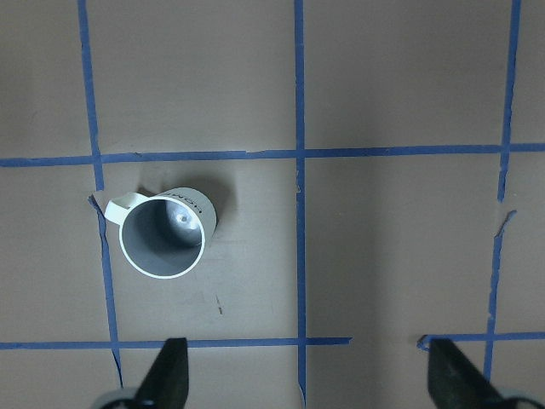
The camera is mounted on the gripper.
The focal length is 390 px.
The camera is separated from the surface at column 392, row 260 by 48.8cm.
A straight line from the surface at column 17, row 193 to the surface at column 122, row 222 would be 19.0cm long.
From where the picture was taken, the surface at column 173, row 307 is about 50.1cm away.
In the real scene, the surface at column 173, row 307 and the surface at column 20, row 342 are separated by 20.7cm, point to point.
From the camera, the surface at column 162, row 37 is more distant than the surface at column 489, row 394 by 33.5cm.
